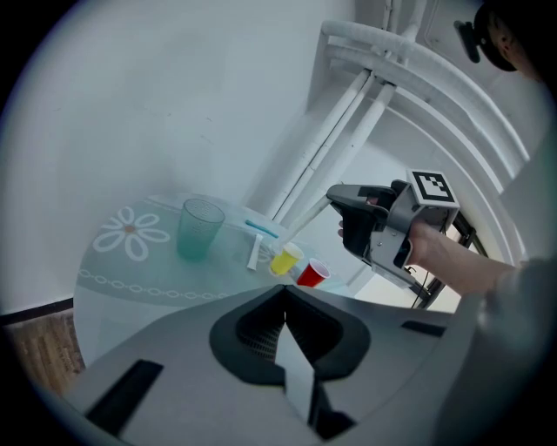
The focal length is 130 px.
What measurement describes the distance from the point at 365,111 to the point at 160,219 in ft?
3.70

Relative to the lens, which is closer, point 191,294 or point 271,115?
point 191,294

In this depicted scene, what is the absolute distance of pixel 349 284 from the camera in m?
0.86

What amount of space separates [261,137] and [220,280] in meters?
0.82

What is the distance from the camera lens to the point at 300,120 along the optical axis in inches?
35.07

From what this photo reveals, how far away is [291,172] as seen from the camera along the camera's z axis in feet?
2.46

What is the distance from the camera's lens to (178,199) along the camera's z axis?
0.36m

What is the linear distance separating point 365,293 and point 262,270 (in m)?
1.31

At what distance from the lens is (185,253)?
0.698 feet

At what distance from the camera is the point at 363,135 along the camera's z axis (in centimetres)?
59.8

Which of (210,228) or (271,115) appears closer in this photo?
(210,228)

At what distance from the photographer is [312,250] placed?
695mm

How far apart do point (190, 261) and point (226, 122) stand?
0.61 meters

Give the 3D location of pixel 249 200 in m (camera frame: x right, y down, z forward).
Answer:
(-0.256, -0.180, 1.047)

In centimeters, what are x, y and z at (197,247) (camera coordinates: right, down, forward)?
(-15.1, 4.6, 21.5)

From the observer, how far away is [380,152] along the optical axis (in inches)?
28.96

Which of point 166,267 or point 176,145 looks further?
point 176,145

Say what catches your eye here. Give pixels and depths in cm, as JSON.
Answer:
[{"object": "translucent green cup", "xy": [201, 229], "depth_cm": 19.6}, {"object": "white wrapped stick", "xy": [255, 253], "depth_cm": 35.9}, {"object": "yellow cup", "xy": [285, 259], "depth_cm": 32.6}, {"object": "red cup", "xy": [312, 272], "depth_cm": 32.1}, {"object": "teal straw", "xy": [261, 228], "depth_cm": 53.7}]
